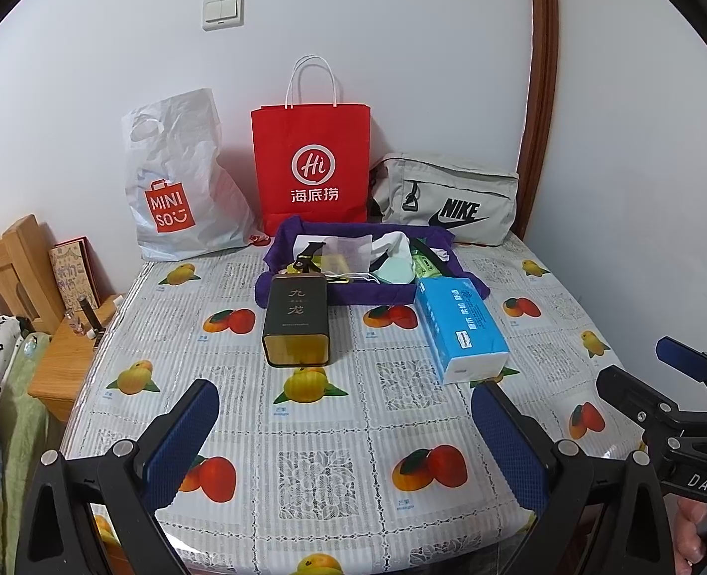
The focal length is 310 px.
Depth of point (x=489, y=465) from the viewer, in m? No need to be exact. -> 0.27 m
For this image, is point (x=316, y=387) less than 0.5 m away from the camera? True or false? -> true
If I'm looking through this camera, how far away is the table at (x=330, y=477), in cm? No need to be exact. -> 27 cm
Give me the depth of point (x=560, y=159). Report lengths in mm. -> 632 mm
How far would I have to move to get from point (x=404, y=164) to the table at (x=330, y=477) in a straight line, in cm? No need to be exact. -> 57 cm
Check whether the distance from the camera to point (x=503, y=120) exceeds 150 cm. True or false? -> false
